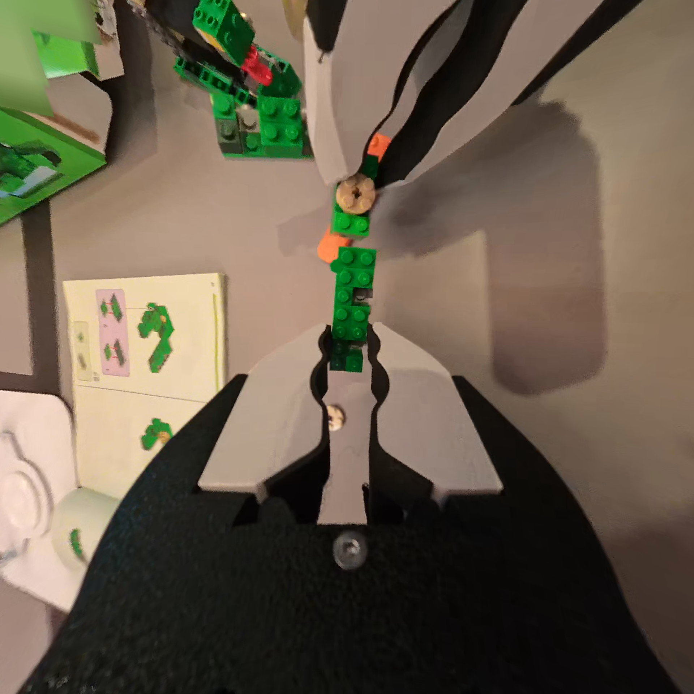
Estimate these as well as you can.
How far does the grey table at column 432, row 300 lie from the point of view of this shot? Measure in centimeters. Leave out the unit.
16.4

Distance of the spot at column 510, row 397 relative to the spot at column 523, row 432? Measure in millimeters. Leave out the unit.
19

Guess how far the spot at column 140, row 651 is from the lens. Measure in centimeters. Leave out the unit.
3.9

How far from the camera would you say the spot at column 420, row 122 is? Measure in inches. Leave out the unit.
4.1

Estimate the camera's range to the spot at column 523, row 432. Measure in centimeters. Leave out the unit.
15.3

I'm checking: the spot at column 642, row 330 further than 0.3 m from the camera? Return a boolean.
false

